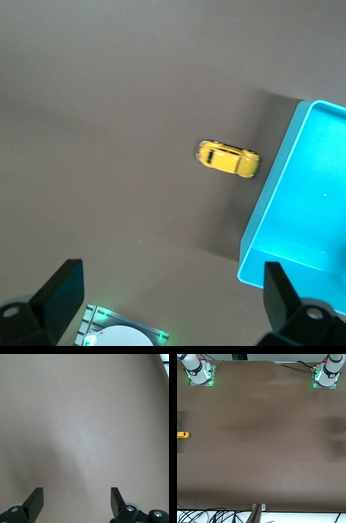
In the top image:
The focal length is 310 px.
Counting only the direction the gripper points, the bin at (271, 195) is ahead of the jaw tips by 285 millimetres.
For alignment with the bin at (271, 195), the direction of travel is right.
